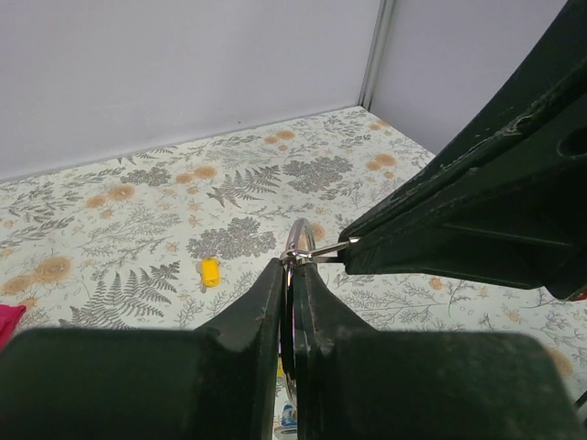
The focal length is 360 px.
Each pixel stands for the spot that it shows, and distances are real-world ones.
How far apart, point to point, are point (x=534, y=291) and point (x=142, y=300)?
545mm

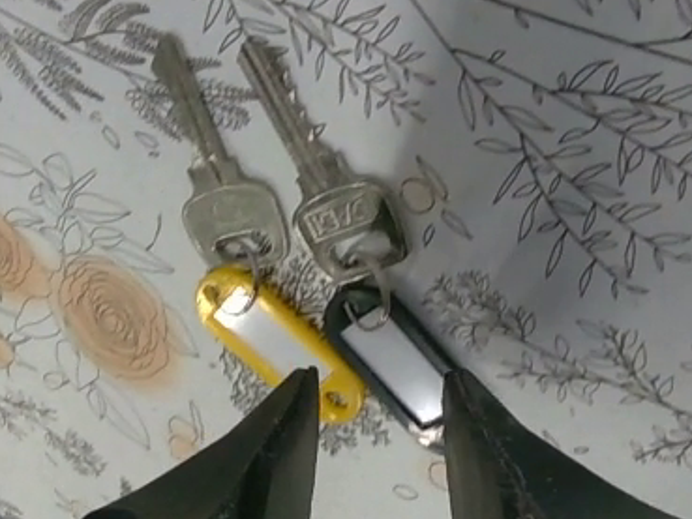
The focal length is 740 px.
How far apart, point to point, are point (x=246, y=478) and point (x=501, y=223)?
76mm

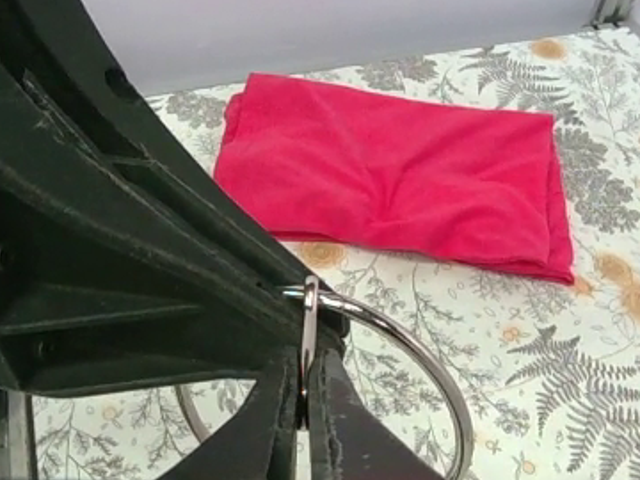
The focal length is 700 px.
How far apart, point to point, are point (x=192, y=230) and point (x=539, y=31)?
842mm

